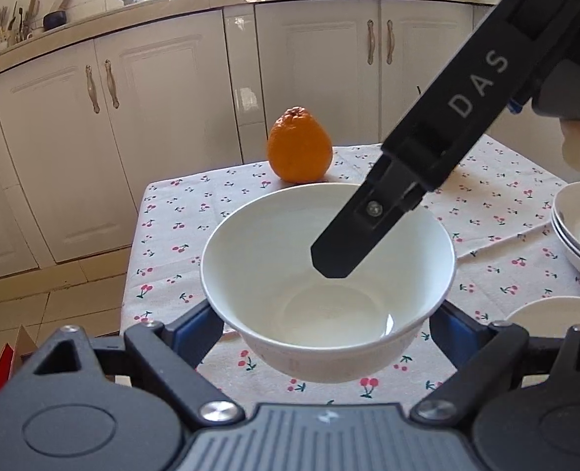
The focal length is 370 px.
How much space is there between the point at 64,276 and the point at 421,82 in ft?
4.772

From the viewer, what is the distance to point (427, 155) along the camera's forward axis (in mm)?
88

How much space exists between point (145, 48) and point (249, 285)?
961mm

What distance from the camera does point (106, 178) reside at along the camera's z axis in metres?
1.048

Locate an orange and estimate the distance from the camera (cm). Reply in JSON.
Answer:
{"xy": [300, 145], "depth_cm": 43.0}

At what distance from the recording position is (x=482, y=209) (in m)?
0.386

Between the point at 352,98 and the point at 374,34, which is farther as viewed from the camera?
the point at 352,98

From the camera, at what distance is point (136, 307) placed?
1.024 ft

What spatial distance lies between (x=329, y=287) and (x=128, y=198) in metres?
1.067

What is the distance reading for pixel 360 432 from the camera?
0.054m

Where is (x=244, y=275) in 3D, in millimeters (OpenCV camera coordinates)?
(-21, 19, 173)

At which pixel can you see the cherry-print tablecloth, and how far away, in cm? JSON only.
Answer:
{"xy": [506, 224], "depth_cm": 36.0}

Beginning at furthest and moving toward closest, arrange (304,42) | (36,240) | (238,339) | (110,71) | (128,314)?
(36,240)
(304,42)
(110,71)
(128,314)
(238,339)

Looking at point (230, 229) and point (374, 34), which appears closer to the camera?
point (230, 229)

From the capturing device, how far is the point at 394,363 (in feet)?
0.800

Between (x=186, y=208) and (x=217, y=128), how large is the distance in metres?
0.686

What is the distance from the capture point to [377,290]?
18.2 centimetres

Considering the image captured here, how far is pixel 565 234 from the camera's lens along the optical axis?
26.8cm

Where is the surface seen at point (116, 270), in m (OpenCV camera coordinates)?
(-0.626, 0.130, 1.229)
